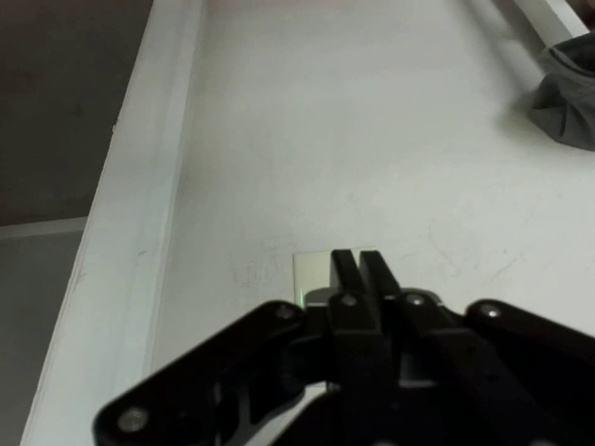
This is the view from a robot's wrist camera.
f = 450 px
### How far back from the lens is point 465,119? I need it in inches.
about 19.7 in

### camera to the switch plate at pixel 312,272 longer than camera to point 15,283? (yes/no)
no

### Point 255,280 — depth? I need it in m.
about 0.410 m

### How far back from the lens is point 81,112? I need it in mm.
about 1466 mm

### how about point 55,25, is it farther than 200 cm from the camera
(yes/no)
no

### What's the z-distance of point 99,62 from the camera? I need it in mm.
about 1333 mm

